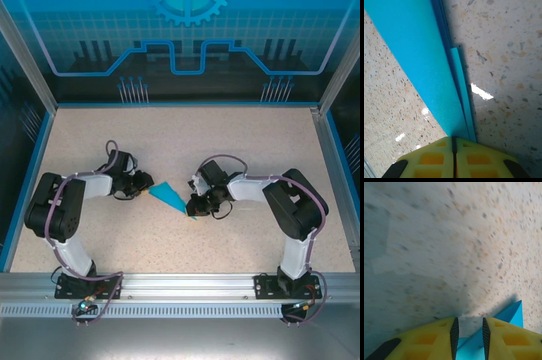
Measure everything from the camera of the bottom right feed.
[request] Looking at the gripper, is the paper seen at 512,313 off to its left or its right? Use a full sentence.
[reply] Relative to the end effector, the paper seen at 512,313 falls on the right.
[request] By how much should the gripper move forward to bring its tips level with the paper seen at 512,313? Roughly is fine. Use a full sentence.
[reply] Measured along the approach axis, the fingertips are short of the paper seen at 512,313 by 2 centimetres.
